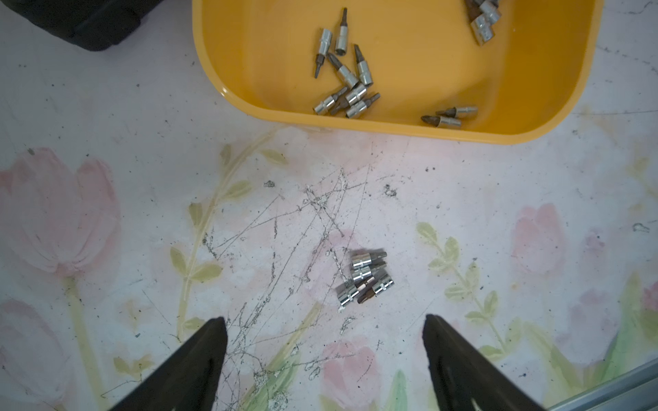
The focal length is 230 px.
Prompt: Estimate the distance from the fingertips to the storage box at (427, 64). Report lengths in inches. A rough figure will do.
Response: 8

